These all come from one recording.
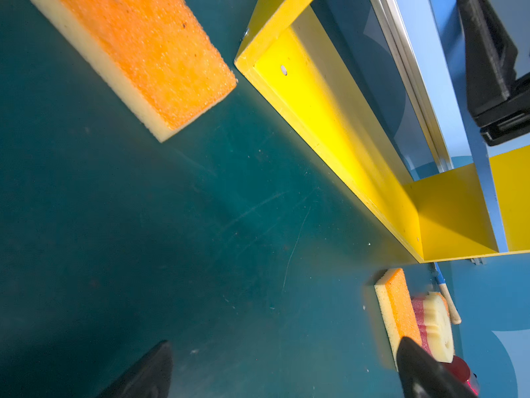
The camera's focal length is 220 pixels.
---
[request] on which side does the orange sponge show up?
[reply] left
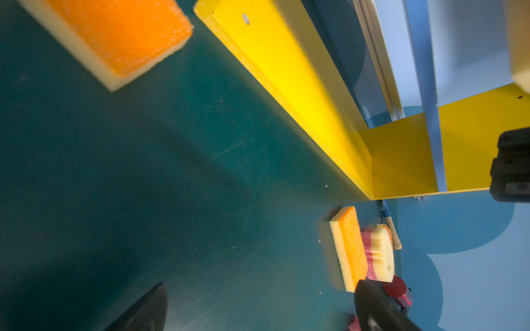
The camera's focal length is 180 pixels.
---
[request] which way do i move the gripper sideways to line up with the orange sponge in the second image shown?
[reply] left
